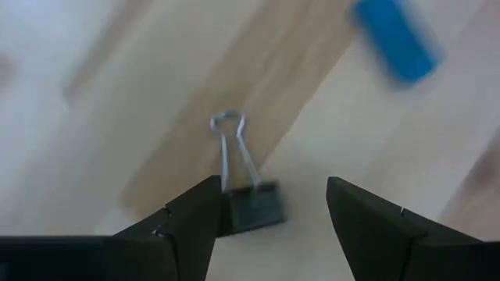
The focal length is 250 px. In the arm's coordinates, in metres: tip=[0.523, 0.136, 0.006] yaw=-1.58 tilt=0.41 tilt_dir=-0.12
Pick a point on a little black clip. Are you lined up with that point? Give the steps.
Little black clip: pixel (254, 207)
Where the gripper would land: (273, 184)
Offset right in the picture ~ -0.009 m
Offset up in the picture ~ -0.010 m
Picture right, in the arm's axes = (cos(yaw), sin(yaw)) = (cos(-1.58), sin(-1.58)) = (-0.009, -1.000)
Picture up, in the arm's axes = (-sin(yaw), cos(yaw)) = (1.000, -0.009)
Move = offset right * picture right + offset up * picture up = -0.009 * (-0.009, -1.000) + (-0.010) * (1.000, -0.009) = (-0.010, 0.009) m
Goal = tip + move = (0.523, 0.136) + (-0.010, 0.009) = (0.513, 0.145) m
Distance to move = sqrt((-0.010)**2 + 0.009**2) = 0.013 m
Lined up (within 0.02 m)? 0.013 < 0.02, so yes
